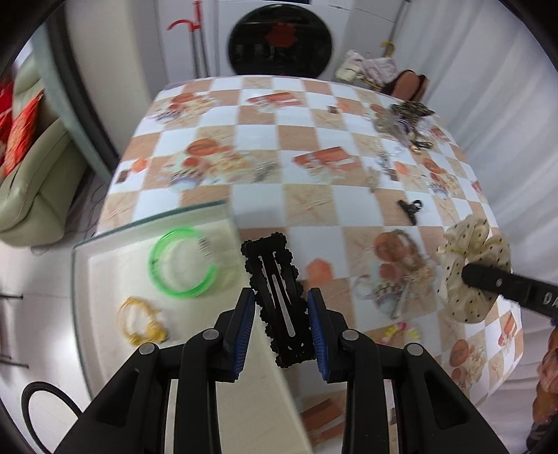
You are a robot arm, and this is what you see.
Is pixel (430, 365) at less than 10 centimetres from the camera? True or false?
True
Is pixel (349, 87) at less than 70 centimetres from the camera? True or false?
True
Is pixel (273, 410) at less than 40 centimetres from the camera? True or false?
True
Is pixel (288, 178) at less than 14 centimetres from the camera? True or false?
False
Is pixel (300, 216) at less than 60 centimetres from the camera? True or false?
True
Is pixel (168, 360) at less than 12 centimetres from the camera? True or false?
True
